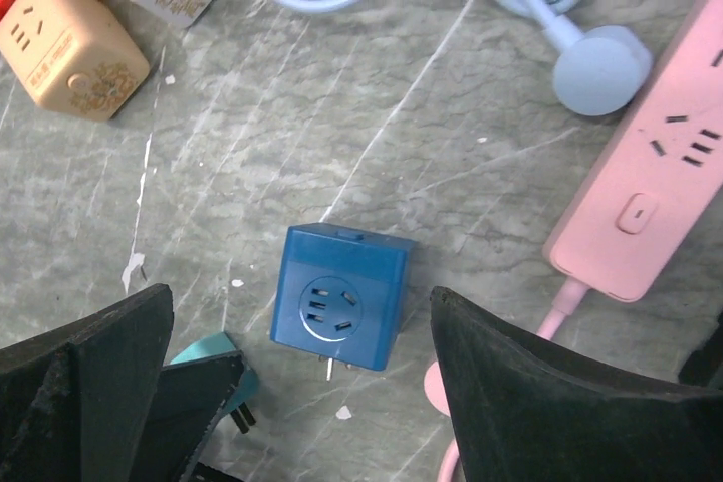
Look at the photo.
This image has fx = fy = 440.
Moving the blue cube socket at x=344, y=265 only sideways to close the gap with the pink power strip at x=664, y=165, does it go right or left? right
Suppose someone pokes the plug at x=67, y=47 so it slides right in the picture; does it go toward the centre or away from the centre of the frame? toward the centre
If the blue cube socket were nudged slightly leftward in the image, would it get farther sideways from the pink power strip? yes
